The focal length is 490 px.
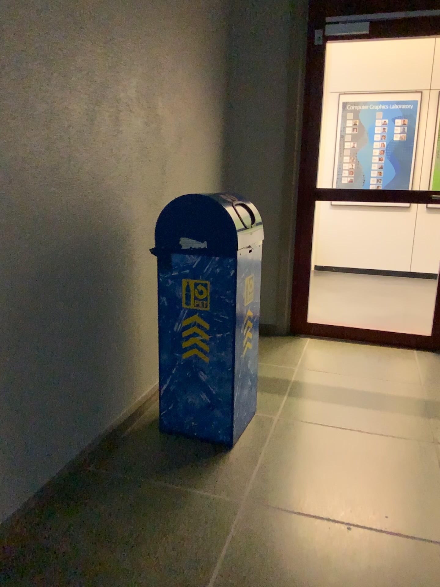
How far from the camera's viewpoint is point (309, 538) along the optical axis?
1.60m

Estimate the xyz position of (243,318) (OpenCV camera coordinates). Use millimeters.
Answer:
(109, 144, 2215)

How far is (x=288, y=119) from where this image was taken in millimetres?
3396

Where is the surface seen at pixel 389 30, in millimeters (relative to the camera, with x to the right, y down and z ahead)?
(1097, -1654, 3127)

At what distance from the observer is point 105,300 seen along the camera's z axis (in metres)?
2.08

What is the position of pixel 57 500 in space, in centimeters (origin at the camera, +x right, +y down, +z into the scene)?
(-58, 77, 175)

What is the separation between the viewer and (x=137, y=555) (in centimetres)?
151

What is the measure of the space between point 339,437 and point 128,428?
972 mm

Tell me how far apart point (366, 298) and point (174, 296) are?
118 inches

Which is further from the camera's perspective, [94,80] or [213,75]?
[213,75]

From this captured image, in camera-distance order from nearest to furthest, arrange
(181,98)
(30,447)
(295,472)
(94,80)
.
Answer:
(30,447) < (94,80) < (295,472) < (181,98)

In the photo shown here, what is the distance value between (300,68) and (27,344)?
8.74ft

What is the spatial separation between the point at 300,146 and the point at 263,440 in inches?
83.2

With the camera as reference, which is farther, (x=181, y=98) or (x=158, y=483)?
(x=181, y=98)

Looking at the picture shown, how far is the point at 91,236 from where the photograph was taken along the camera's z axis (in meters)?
1.92

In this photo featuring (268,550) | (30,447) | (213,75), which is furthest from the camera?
(213,75)

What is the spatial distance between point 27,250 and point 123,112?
2.71 ft

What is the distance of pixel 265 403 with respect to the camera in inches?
100

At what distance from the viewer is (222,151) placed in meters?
3.52

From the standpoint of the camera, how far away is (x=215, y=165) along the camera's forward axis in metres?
3.41

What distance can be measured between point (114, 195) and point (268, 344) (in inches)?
71.5

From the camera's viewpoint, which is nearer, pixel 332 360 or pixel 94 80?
pixel 94 80

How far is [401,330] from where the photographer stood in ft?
12.0
